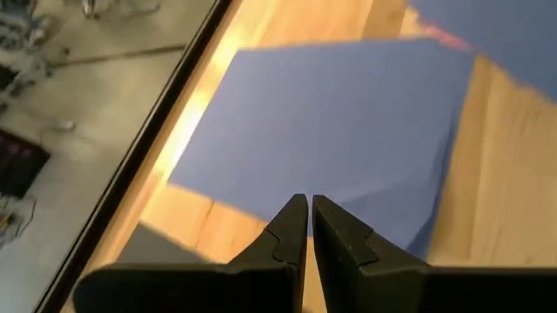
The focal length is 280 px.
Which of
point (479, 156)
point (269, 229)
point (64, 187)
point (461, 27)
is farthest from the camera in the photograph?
point (64, 187)

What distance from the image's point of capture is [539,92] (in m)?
0.22

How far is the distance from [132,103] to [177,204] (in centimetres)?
233.1

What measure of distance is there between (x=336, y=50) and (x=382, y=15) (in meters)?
0.07

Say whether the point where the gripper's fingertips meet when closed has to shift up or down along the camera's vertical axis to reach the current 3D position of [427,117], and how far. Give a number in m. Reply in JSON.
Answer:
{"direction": "up", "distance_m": 0.056}

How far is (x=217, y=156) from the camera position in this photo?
34.6cm

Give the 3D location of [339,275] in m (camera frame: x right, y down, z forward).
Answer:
(0.015, 0.029, 0.070)

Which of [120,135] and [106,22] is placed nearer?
[120,135]

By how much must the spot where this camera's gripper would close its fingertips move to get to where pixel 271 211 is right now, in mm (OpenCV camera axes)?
(-18, 33, 167)

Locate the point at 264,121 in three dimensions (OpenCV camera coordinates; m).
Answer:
(-0.020, -0.045, 0.338)

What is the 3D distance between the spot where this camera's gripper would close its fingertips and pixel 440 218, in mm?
152

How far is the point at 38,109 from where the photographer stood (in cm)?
309.5

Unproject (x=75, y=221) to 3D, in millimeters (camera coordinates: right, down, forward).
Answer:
(-1423, 435, 1934)

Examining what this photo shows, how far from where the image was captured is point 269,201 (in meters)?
0.28

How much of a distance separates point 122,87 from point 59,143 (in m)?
0.78

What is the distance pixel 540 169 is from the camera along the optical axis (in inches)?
7.78

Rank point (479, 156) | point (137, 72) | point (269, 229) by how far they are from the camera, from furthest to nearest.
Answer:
1. point (137, 72)
2. point (479, 156)
3. point (269, 229)

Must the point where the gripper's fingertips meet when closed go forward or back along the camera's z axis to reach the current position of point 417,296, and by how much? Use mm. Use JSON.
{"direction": "back", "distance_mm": 70}

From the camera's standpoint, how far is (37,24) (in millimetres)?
3378

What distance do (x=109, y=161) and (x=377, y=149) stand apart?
228.4 cm

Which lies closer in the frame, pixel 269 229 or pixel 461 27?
pixel 269 229

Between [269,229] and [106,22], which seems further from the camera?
[106,22]

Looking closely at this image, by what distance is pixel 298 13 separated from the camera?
0.41 meters

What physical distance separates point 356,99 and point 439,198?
128 millimetres

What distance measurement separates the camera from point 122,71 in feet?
8.83

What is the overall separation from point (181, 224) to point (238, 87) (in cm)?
19.5

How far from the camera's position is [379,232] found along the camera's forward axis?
8.83 inches
